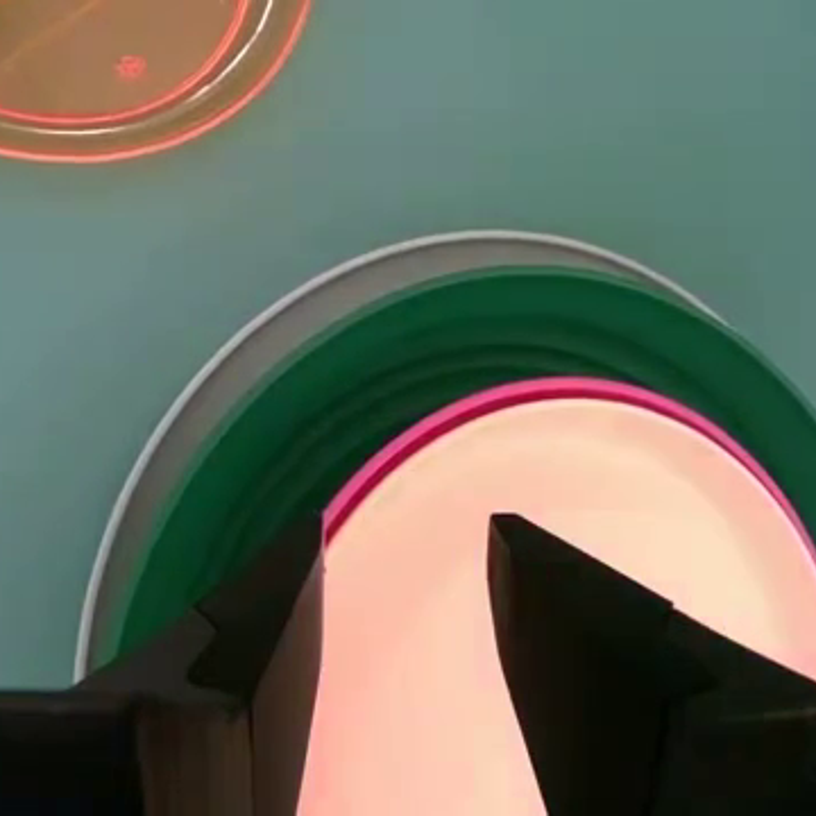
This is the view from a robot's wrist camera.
What is the Euclidean distance from the gripper fingertips to the white plate at (198, 409)?
A) 20.2 centimetres B) 10.6 centimetres C) 2.9 centimetres D) 5.5 centimetres
-> B)
